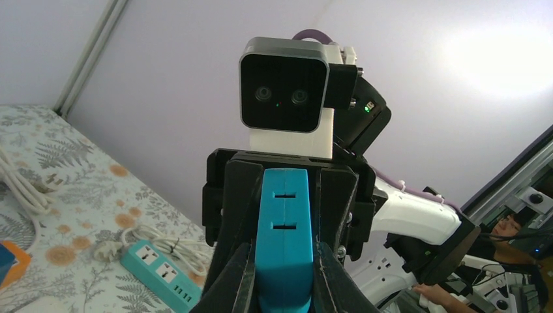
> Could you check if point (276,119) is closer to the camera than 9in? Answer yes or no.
Yes
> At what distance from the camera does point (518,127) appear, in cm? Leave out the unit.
64.9
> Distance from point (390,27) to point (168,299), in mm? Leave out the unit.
733
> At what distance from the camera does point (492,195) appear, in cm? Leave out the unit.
66.4
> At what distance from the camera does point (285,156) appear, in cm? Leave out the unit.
15.8
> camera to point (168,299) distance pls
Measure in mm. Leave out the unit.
508
